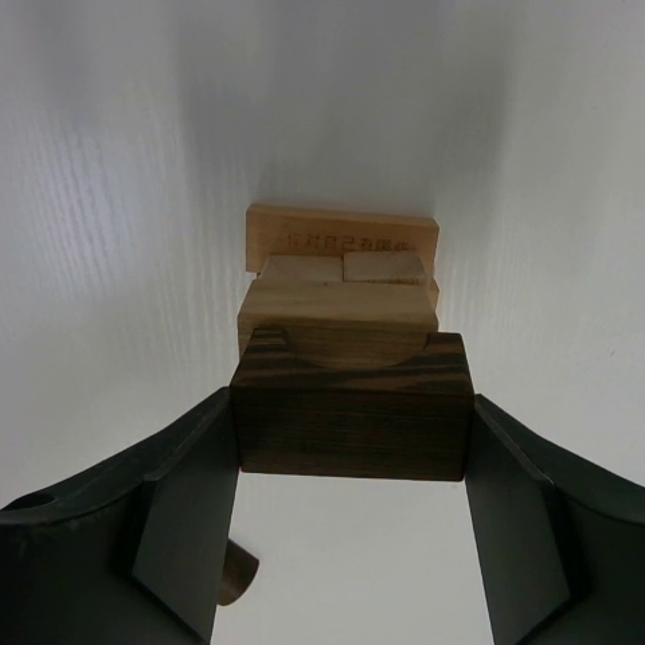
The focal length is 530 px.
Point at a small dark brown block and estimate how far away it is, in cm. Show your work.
Location: (394, 422)
Endpoints: (231, 400), (471, 407)
Size in the image = sqrt((471 - 231)**2 + (407 - 400)**2) = 240 px
Actual size ~ 5.9 cm
Depth = focal length * actual size / size in the image = 530 * 5.9 / 240 = 13.0 cm
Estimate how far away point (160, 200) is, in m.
0.209
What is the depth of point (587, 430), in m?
0.269
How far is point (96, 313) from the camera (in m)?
0.230
